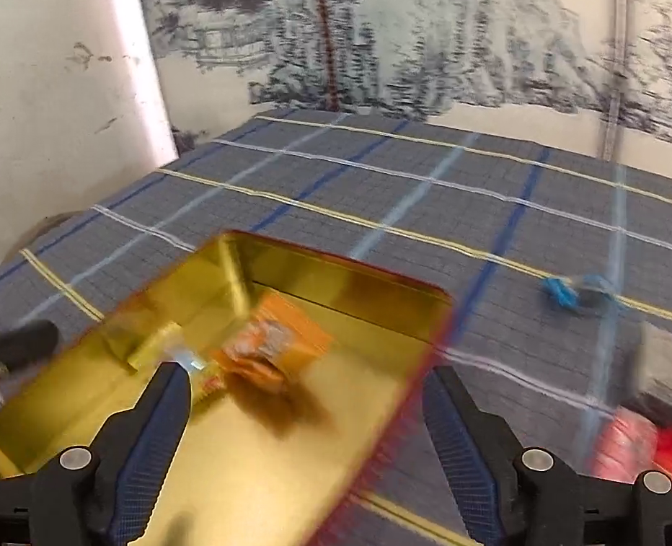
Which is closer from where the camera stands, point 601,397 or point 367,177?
point 601,397

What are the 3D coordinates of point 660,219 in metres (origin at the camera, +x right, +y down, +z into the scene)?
(0.341, -0.051, 0.372)

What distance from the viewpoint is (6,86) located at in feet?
2.317

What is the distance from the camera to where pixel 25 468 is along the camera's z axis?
203mm

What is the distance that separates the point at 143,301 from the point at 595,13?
0.675 meters

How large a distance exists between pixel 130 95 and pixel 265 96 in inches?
16.47

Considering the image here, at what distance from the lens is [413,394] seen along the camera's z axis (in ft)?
0.674

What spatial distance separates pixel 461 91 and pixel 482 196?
327 millimetres

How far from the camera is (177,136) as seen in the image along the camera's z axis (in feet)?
3.408

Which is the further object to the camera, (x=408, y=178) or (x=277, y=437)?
(x=408, y=178)

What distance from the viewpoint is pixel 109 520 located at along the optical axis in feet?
0.196

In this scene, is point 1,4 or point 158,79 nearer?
point 1,4

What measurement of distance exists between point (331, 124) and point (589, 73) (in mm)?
412

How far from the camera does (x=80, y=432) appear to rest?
0.231 m

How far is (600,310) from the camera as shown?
0.934ft

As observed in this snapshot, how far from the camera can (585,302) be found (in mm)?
278

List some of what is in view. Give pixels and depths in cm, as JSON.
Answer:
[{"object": "gold tin", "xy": [274, 495], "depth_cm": 20.6}]

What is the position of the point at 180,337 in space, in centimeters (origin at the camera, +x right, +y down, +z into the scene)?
(-9.8, 4.2, 26.8)
